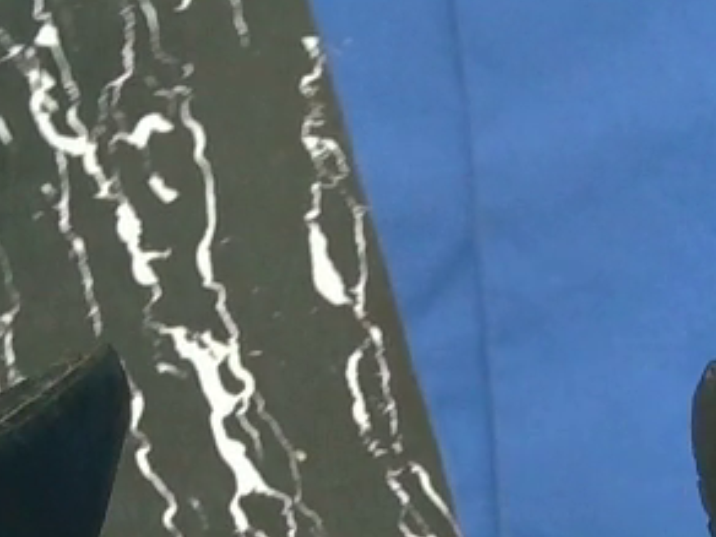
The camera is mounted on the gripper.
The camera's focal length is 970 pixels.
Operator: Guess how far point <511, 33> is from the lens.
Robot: 25.8cm
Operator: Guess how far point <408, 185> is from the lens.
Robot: 28.3cm
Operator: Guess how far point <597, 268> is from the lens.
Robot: 26.1cm
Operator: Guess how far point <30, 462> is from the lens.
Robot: 11.7cm
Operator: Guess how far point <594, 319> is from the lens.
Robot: 26.5cm
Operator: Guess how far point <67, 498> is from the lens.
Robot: 12.9cm
